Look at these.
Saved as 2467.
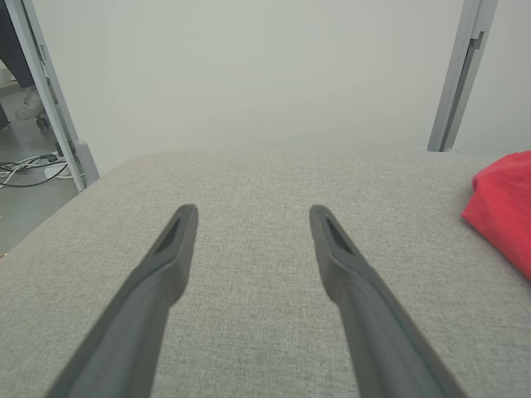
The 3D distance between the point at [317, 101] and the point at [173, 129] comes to 38.8 cm.
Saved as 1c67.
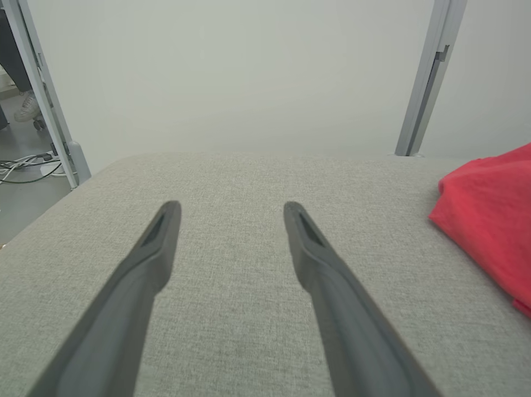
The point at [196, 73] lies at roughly 66.4 cm from the camera.
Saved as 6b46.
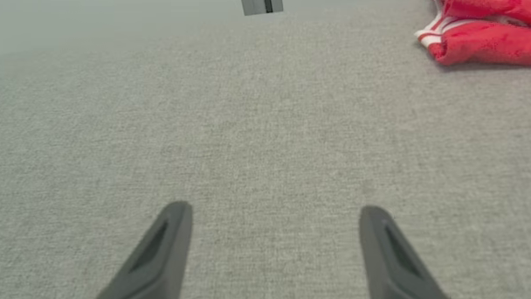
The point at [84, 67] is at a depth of 35.6 cm.
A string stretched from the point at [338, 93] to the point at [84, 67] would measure 21.8 cm.
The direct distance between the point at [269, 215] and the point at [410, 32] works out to 19.2 cm.
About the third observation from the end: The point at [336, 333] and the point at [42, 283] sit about 24.6 cm from each other.
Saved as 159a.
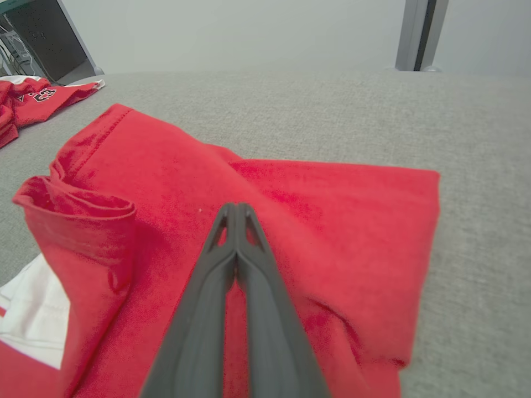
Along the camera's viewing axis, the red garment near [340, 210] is 11.9 cm out.
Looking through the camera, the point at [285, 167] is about 14.7 cm away.
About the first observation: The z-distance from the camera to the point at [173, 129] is 79.3 cm.
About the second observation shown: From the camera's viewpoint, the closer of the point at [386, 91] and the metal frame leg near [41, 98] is the point at [386, 91].
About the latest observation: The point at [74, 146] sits 15.9 cm from the camera.
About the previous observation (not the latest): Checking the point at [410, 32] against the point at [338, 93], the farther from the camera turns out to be the point at [410, 32].
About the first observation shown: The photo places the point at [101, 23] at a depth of 66.5 cm.
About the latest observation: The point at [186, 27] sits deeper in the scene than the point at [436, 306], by 53.7 cm.
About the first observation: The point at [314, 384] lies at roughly 17.0 cm from the camera.
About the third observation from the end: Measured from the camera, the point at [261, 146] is 75.0 cm away.
